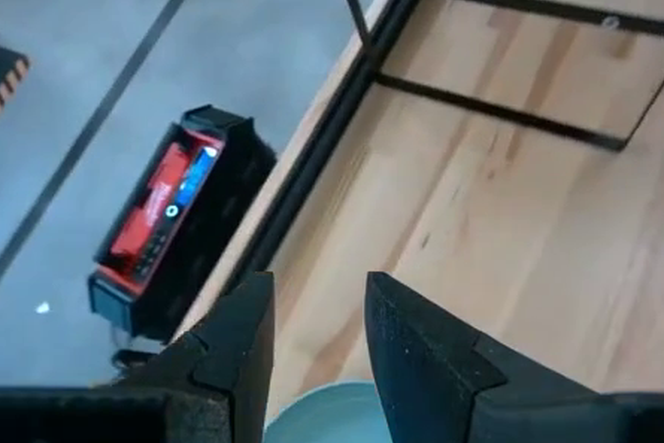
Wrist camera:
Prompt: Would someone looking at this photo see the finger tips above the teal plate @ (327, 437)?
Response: yes

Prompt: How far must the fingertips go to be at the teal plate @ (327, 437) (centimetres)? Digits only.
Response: 28.4

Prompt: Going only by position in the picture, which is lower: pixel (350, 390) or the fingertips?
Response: pixel (350, 390)

